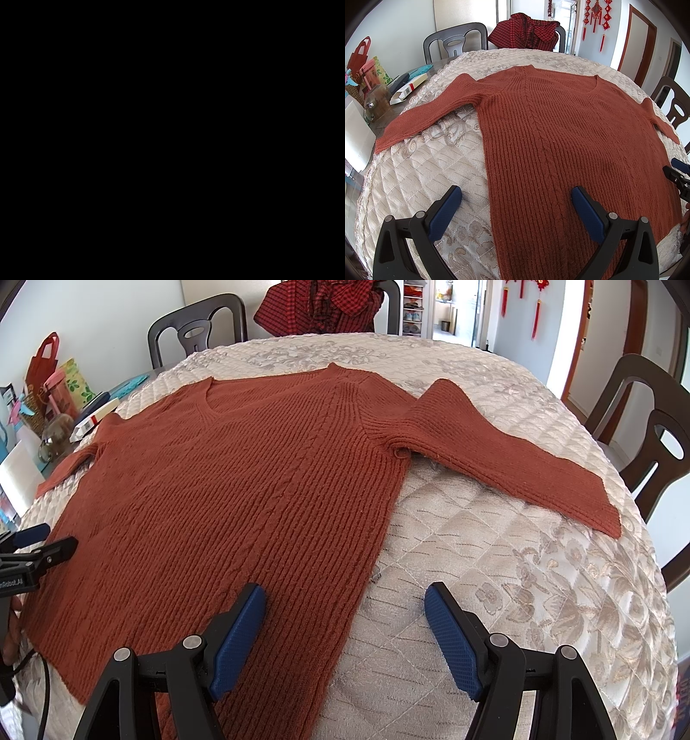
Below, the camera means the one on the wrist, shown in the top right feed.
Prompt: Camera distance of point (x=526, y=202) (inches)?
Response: About 3.9 in.

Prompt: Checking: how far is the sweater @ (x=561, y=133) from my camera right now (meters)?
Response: About 0.140 m.

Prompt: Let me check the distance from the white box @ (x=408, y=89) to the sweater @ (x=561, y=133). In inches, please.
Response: About 14.7 in.

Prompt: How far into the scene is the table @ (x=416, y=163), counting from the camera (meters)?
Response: About 0.127 m.

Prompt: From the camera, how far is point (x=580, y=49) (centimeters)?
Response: About 231.4 cm.

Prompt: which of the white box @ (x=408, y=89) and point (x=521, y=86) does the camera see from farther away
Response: The white box @ (x=408, y=89).

